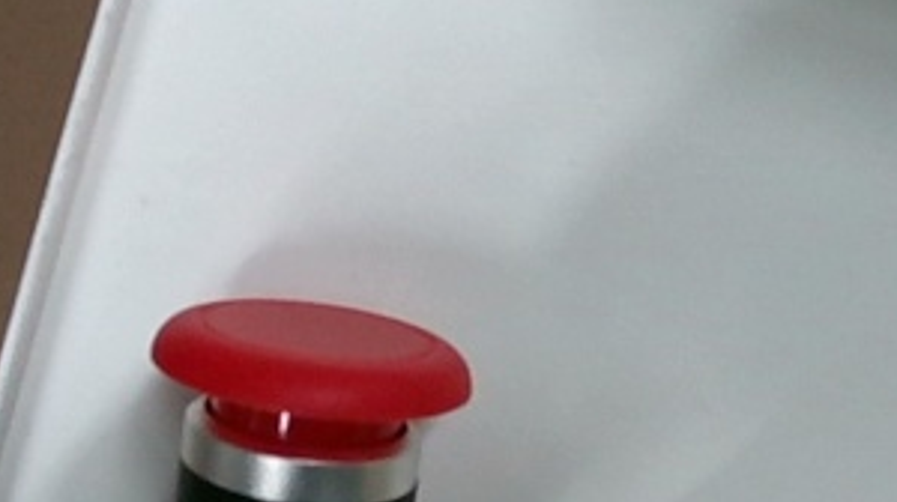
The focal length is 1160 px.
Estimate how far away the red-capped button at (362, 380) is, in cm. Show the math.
True size ≈ 3.5 cm
Edge pixels: (164, 369), (471, 387)
Size in pixels = √((471 - 164)² + (387 - 369)²) = 308 px
Depth = focal length × true size / size in pixels = 1160 × 3.5 / 308 = 13.2 cm
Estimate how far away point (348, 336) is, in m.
0.14
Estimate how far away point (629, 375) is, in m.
0.17
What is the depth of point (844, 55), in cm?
16.1
